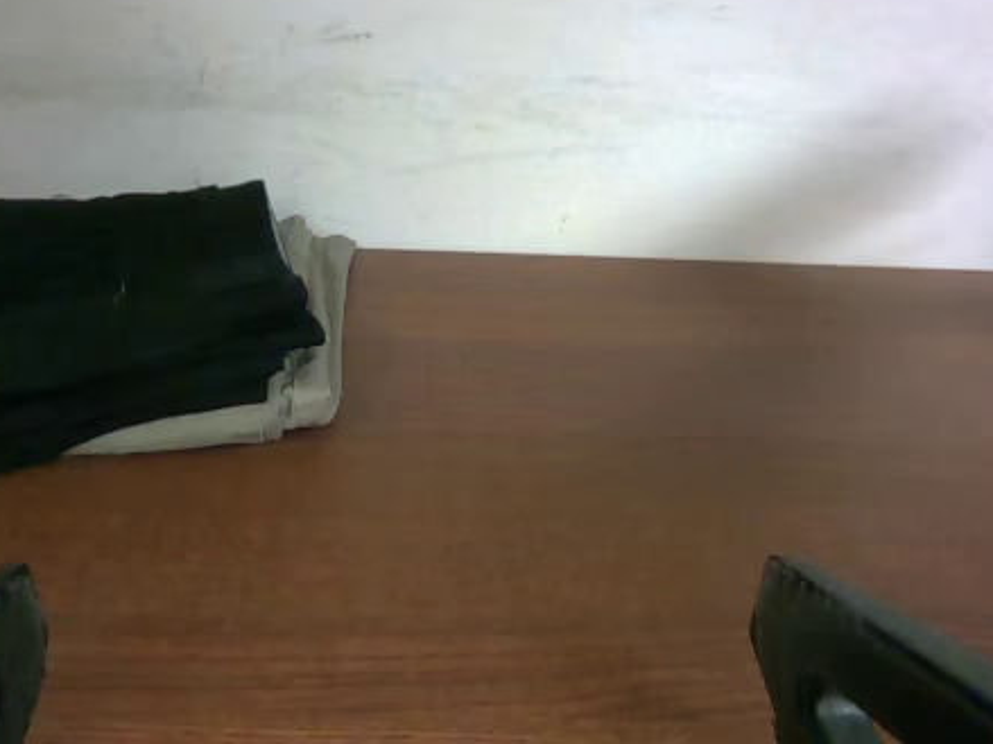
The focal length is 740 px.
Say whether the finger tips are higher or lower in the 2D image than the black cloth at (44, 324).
Lower
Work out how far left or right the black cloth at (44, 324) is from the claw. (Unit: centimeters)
Left: 19.9 cm
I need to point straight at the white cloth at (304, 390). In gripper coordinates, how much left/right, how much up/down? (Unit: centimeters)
Left: 5.6 cm; down: 13.2 cm
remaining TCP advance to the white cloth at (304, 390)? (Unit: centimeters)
~28.1 cm
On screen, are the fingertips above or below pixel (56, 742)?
Above
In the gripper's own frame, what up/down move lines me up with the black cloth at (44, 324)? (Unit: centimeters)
Down: 9.8 cm
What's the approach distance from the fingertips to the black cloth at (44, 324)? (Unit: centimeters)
~29.3 cm
